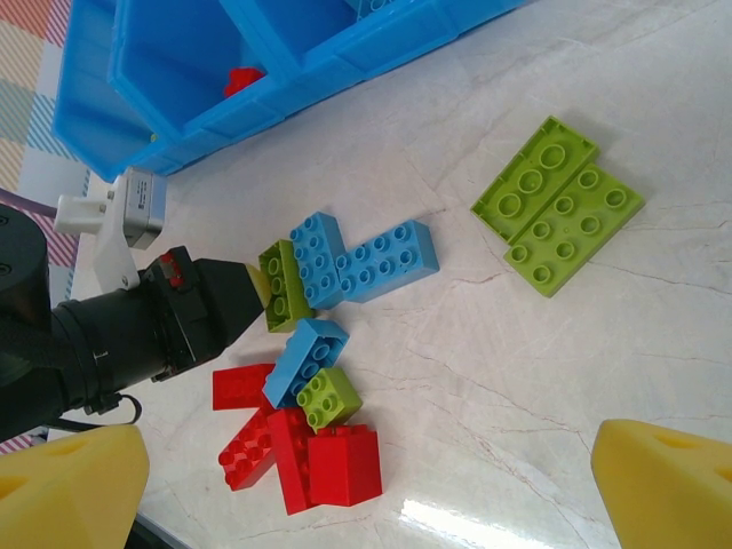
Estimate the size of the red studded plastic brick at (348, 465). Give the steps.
Physical size: about 4.2 cm
Endpoints: (310, 468), (379, 464)
Apparent size = sqrt((379 - 310)^2 + (468 - 464)^2) = 69 px
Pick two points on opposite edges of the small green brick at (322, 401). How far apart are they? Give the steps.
Physical size: about 3.5 cm
Endpoints: (305, 412), (350, 385)
Apparent size = sqrt((350 - 305)^2 + (412 - 385)^2) = 52 px
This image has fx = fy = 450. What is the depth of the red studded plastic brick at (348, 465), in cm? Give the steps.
Depth = focal length * physical size / apparent size = 450 * 4.2 / 69 = 27.4 cm
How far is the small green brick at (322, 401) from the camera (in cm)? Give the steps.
Depth = focal length * physical size / apparent size = 450 * 3.5 / 52 = 30.3 cm
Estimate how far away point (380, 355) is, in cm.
29.4
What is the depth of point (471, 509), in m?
0.241
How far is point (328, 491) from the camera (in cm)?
26.5
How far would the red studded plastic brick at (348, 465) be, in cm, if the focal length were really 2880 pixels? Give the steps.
Depth = focal length * physical size / apparent size = 2880 * 4.2 / 69 = 175.3 cm
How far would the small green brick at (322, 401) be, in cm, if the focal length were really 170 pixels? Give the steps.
Depth = focal length * physical size / apparent size = 170 * 3.5 / 52 = 11.4 cm
